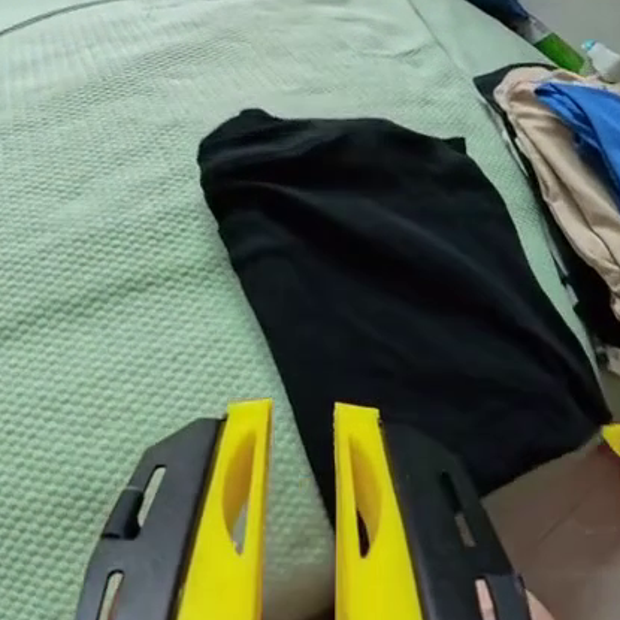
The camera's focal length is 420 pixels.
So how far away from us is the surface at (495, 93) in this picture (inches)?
21.7 inches
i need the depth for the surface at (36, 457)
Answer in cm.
22.9 centimetres
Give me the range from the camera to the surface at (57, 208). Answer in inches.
12.9 inches
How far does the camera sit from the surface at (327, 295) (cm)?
32.0 centimetres
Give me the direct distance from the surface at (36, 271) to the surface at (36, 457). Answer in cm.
14.6 centimetres
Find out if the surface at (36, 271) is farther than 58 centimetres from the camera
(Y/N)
N
